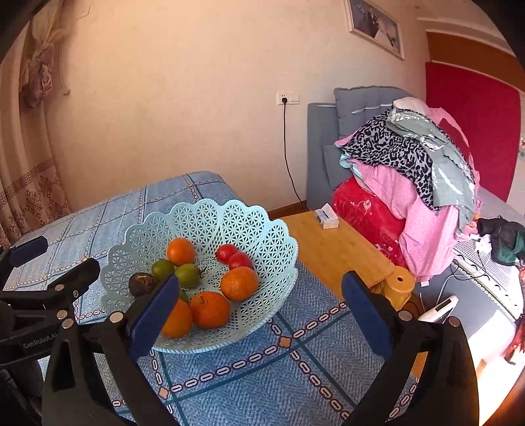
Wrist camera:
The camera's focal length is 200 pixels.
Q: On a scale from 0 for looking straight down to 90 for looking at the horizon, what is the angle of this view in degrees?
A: 58 degrees.
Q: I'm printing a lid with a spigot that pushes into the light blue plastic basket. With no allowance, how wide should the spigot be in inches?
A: 8.2 in.
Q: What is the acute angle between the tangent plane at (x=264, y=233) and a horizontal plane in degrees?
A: 52 degrees.
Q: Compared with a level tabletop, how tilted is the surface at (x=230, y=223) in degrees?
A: 50 degrees.
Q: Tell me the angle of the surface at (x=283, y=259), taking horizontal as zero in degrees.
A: 54 degrees.
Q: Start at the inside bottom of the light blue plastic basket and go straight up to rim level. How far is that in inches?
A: 2.1 in.
